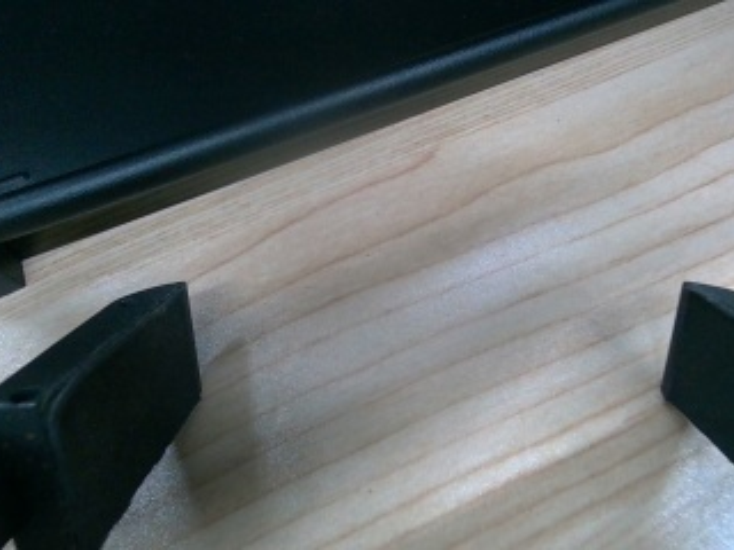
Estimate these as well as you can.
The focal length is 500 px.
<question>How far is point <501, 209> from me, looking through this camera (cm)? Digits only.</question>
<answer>11.8</answer>
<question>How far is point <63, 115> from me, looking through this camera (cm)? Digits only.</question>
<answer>11.6</answer>
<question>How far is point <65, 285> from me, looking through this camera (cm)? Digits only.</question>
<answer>11.6</answer>
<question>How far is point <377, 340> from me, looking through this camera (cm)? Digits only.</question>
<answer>10.8</answer>
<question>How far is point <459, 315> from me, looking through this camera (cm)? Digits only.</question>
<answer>10.9</answer>
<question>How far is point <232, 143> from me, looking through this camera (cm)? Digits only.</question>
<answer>10.4</answer>
